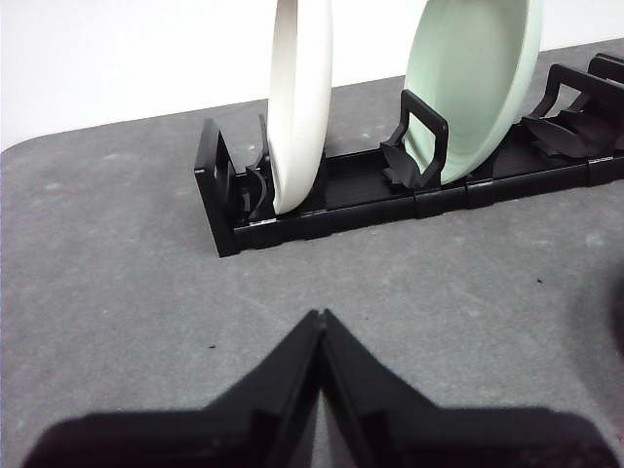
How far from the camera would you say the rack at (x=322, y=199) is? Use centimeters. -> Around 38.7cm.
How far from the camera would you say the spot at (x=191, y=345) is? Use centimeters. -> Around 28.7cm.
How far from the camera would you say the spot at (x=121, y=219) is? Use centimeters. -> Around 43.7cm.
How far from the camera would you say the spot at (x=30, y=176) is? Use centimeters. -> Around 56.0cm.
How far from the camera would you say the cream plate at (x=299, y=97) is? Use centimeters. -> Around 27.0cm.
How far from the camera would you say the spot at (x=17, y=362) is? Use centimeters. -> Around 29.3cm.
